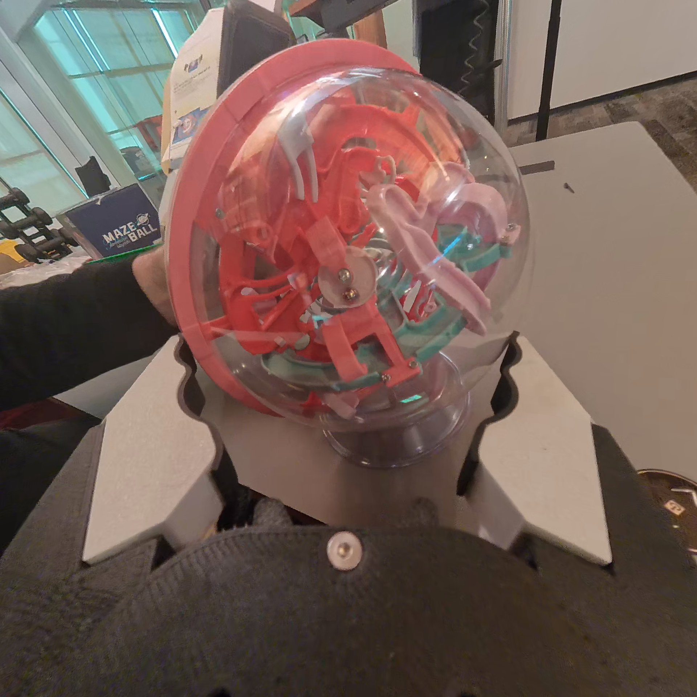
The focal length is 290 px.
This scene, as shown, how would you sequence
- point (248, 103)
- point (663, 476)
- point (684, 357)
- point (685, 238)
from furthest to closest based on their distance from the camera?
point (685, 238)
point (684, 357)
point (663, 476)
point (248, 103)

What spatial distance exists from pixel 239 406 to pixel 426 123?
240 mm

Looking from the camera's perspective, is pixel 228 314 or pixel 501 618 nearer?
pixel 501 618

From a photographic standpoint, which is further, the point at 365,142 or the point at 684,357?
the point at 684,357

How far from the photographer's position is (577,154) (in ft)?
1.522

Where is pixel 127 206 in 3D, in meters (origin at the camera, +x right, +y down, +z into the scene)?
(-0.528, -0.339, 0.698)

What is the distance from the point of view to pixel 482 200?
0.102 meters

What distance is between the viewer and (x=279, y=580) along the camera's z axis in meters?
0.046

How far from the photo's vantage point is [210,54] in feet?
1.854

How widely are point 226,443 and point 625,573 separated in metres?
0.236

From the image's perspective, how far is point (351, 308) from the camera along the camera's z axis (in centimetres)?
9.8

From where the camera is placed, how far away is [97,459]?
68 millimetres

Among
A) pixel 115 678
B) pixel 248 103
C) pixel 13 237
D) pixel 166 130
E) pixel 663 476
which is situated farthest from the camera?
pixel 13 237

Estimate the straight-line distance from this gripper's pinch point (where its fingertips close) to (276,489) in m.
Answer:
0.123

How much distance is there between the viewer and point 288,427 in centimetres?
22.8

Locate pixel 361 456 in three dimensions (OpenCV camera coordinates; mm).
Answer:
(8, 69, 187)

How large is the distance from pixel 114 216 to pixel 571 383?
0.914 meters

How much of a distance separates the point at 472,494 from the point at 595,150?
0.627 metres

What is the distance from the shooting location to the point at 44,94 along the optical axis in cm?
375.8

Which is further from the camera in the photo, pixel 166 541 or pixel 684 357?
pixel 684 357

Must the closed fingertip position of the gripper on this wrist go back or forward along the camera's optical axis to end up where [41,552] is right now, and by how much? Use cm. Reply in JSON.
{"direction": "back", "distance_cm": 10.0}

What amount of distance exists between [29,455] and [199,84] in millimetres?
695

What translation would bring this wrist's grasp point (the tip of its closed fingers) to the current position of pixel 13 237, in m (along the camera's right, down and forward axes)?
(-1.300, -0.417, 0.983)

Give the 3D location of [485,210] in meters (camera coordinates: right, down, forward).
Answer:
(0.048, -0.048, 0.102)

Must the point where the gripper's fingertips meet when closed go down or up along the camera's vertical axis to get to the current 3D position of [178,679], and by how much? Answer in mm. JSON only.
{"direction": "down", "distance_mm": 57}

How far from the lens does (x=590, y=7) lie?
278.4 centimetres

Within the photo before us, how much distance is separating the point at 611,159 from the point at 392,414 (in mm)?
546
